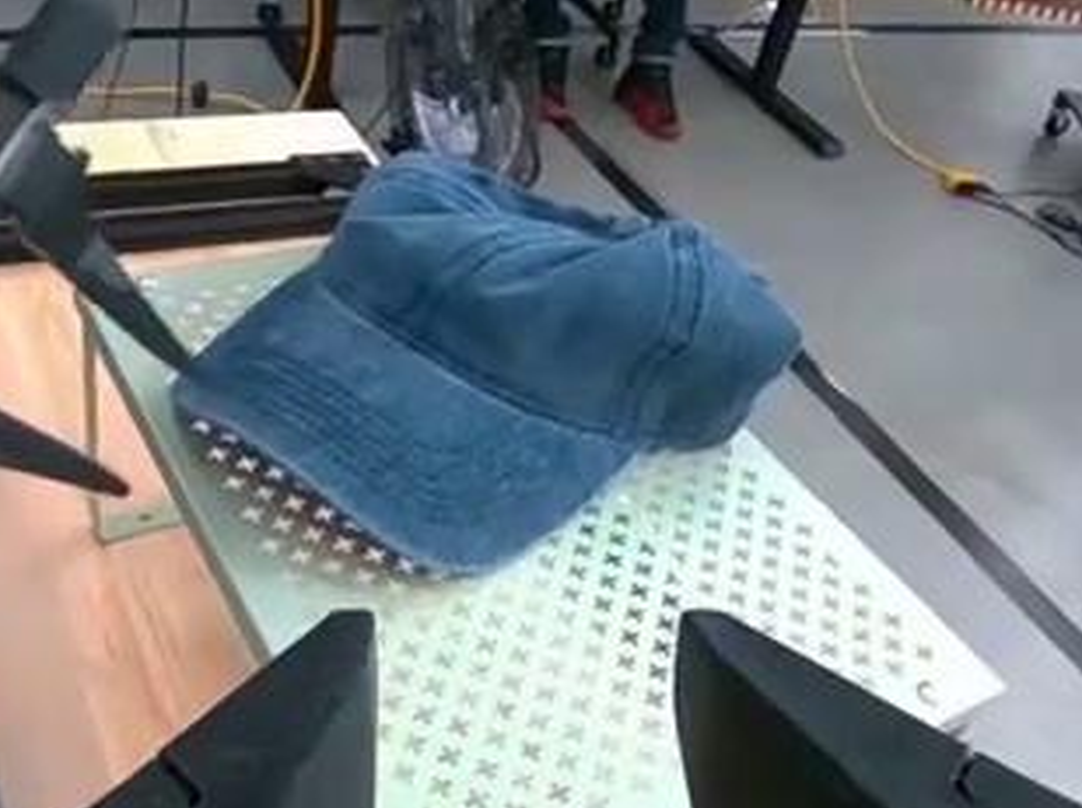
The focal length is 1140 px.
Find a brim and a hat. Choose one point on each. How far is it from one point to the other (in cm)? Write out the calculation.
Brim: pixel (456, 473), depth ≈ 39.7 cm
Hat: pixel (509, 341), depth ≈ 41.3 cm
Difference in the image plane ≈ 5.2 cm
Depth difference = 41.3 − 39.7 = 1.6 cm
Distance = √(difference in the image plane² + depth difference²) = √(5.2² + 1.6²) = 5.4 cm
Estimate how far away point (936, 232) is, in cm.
293.6
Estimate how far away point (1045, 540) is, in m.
2.080
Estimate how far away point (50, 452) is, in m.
0.339
